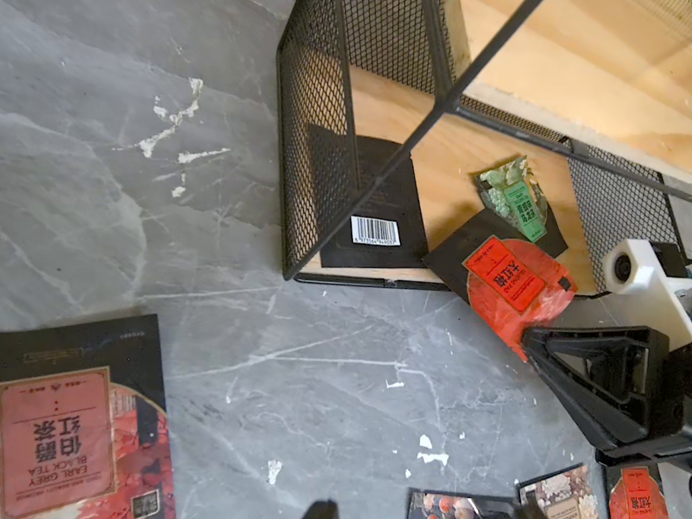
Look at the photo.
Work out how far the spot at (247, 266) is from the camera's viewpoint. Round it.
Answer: 26 centimeters
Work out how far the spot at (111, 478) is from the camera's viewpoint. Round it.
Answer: 20 centimeters
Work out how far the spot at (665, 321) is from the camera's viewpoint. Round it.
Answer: 23 centimeters
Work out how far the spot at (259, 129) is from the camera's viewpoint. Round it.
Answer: 30 centimeters
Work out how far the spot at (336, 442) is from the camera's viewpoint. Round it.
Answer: 25 centimeters
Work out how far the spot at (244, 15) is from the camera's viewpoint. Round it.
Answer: 32 centimeters
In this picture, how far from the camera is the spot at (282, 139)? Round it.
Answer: 30 centimeters
